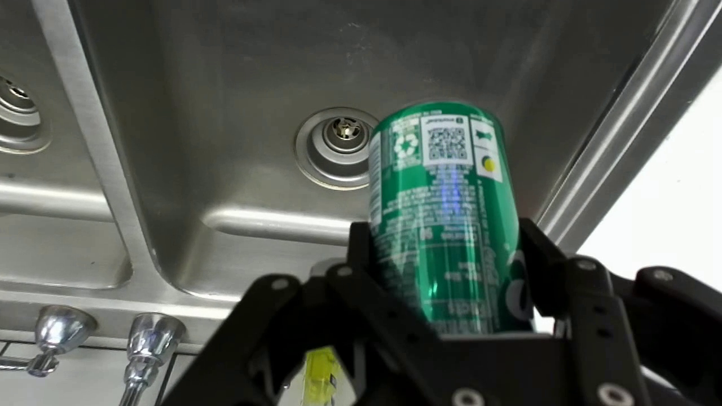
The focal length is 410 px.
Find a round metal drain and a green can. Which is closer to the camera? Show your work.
Round metal drain: at (334, 131), depth ≈ 51.8 cm
Green can: at (444, 221), depth ≈ 13.5 cm
Depths: 13.5 < 51.8
Closer: green can
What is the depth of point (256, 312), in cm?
10.4
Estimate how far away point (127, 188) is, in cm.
34.6
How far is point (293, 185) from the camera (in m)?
0.511
